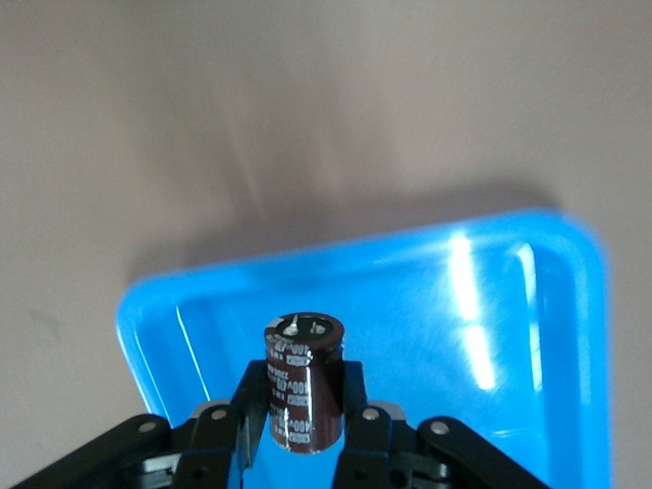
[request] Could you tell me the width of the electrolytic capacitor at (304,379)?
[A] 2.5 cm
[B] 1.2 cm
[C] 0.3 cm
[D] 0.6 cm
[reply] [A] 2.5 cm
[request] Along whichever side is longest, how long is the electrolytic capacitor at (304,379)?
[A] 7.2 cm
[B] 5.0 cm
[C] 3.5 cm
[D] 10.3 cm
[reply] [B] 5.0 cm
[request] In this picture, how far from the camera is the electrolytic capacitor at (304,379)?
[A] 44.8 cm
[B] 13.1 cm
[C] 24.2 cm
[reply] [B] 13.1 cm
